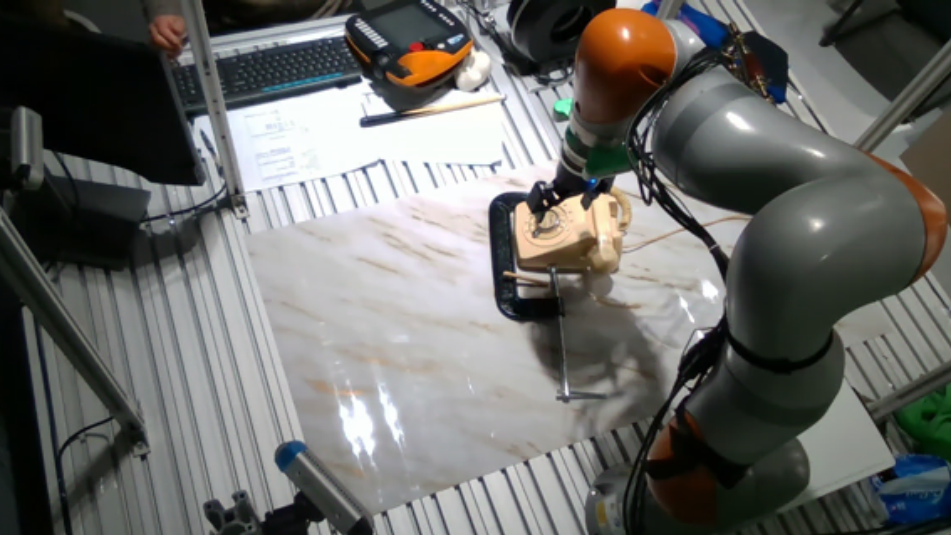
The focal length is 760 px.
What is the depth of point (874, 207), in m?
0.714
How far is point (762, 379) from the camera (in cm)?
83.5
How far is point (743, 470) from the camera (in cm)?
91.2
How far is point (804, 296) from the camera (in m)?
0.713
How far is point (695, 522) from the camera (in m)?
0.972
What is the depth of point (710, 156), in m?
0.835
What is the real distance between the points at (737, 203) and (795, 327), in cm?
17.8
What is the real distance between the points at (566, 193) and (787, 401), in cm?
53.5
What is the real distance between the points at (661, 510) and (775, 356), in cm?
29.4
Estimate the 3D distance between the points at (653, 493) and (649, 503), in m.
0.019
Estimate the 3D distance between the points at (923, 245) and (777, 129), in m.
0.190
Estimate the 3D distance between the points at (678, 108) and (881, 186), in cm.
23.7
